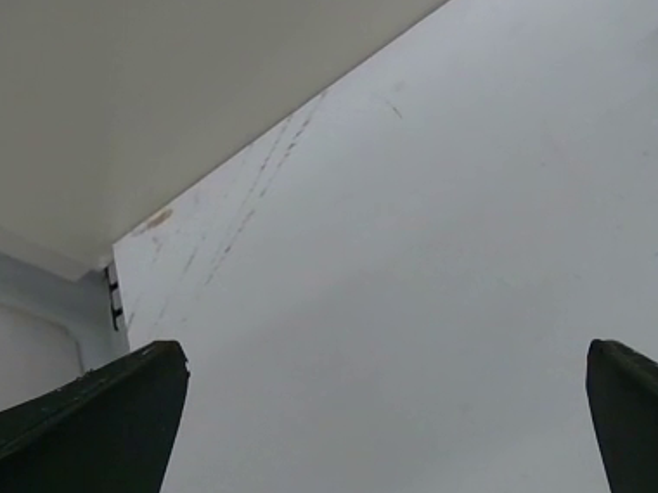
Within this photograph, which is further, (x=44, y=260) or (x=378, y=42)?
(x=44, y=260)

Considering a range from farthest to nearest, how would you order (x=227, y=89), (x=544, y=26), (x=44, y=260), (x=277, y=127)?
(x=44, y=260) > (x=277, y=127) > (x=227, y=89) > (x=544, y=26)

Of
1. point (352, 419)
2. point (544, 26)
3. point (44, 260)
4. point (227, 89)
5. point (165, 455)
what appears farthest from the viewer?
point (44, 260)

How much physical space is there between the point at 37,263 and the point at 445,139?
0.411 meters

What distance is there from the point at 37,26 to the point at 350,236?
0.250 m

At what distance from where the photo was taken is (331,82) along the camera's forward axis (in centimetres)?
57.3

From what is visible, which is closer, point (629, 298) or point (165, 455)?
point (165, 455)

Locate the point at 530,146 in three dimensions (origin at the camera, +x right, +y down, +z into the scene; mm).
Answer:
(136, -68, 447)

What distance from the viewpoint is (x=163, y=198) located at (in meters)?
0.627

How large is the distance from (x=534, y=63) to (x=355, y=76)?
15.2 centimetres

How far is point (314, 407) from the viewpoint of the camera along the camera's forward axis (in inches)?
18.29

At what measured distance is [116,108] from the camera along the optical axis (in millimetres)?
541

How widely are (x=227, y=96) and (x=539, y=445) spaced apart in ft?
1.176

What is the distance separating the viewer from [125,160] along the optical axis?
582 millimetres

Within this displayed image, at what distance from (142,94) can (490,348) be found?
0.324m

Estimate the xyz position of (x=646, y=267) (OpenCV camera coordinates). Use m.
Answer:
(0.184, 0.012, 0.374)

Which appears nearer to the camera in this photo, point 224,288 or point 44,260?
point 224,288

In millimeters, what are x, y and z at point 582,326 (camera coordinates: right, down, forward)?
(149, 47, 382)

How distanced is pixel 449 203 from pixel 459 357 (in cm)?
11.0

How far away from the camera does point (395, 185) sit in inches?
19.58

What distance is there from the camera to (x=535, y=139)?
0.446 m

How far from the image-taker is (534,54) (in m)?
0.473

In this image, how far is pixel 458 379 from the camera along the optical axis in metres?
0.413
